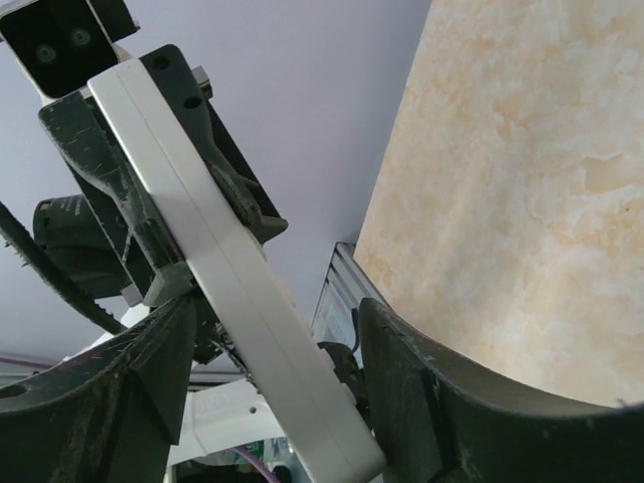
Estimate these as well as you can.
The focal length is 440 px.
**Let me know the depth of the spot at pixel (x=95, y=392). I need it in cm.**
~7.0 centimetres

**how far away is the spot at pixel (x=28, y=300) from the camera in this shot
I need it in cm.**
~62.9 centimetres

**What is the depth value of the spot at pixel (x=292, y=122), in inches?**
~25.0 inches

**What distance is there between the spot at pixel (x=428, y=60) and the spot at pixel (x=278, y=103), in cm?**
~20.6 centimetres

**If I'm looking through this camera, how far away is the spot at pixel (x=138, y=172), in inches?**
~5.0 inches

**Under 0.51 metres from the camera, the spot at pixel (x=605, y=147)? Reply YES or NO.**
YES

